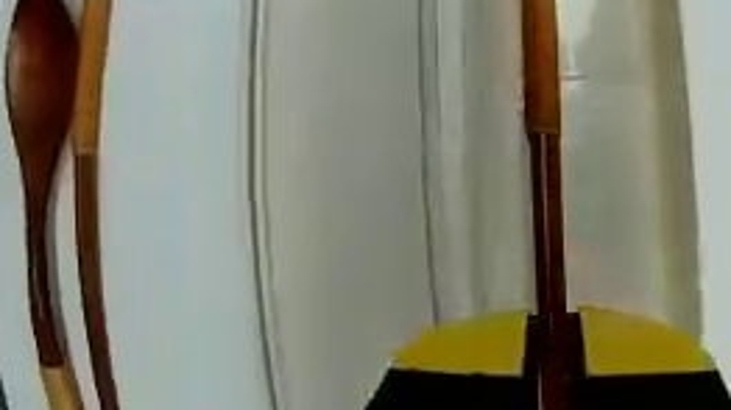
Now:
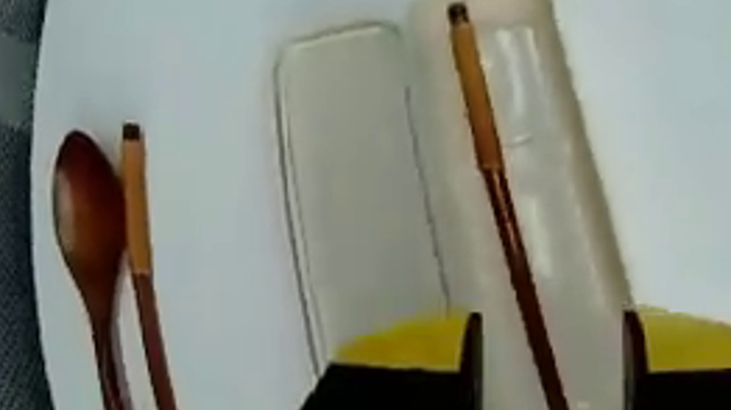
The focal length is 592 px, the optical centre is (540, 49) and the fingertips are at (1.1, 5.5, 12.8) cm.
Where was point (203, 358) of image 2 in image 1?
[138, 263]
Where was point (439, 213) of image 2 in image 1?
[438, 147]
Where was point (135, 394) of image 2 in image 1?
[63, 290]
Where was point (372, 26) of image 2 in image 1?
out of view
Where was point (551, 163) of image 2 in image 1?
[618, 105]
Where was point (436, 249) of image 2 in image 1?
[426, 186]
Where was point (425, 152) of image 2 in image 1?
[432, 66]
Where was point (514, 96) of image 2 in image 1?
[582, 7]
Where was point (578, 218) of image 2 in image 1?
[647, 185]
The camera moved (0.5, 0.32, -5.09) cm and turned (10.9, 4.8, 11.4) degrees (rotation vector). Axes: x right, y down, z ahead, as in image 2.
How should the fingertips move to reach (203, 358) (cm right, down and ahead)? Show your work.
Match in image 1: (138, 263)
Lens distortion: significant, but it mostly cancels in the depth
Corrected for the turn = (138, 263) rotated by (-10.9, -4.8, -11.4) degrees = (82, 520)
Parallax in y = 520 - 358 = 162 px
Pixels from centre = 520 - 49 = 471 px
Depth = (focal length × move down - pixels from centre × move ahead) / parallax = (592 × 0.32 - 471 × (-5.09)) / 162 = (189.44 - (-2397.39)) / 162 = 2586.83 / 162 = 16.0 cm
Right of the camera ≈ -11.7 cm
Down from the camera ≈ 10.7 cm
Offset = (right, down, depth) - fingertips = (-11.7, 10.7, 16.0) - (1.1, 5.5, 12.8) = (-12.8, 5.2, 3.2) cm
Would closing now pinch that exact spot? no
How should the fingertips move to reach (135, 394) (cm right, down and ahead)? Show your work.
Match in image 1: (63, 290)
Lens distortion: significant, but it mostly cancels in the depth
Corrected for the turn = (63, 290) rotated by (-10.9, -4.8, -11.4) degrees = (-12, 580)
Parallax in y = 580 - 394 = 186 px
Pixels from centre = 580 - 49 = 531 px
Depth = (focal length × move down - pixels from centre × move ahead) / parallax = (592 × 0.32 - 531 × (-5.09)) / 186 = (189.44 - (-2702.79)) / 186 = 2892.23 / 186 = 15.5 cm
Right of the camera ≈ -15.3 cm
Down from the camera ≈ 13.1 cm
Offset = (right, down, depth) - fingertips = (-15.3, 13.1, 15.5) - (1.1, 5.5, 12.8) = (-16.4, 7.6, 2.7) cm
Would closing now pinch that exact spot? no
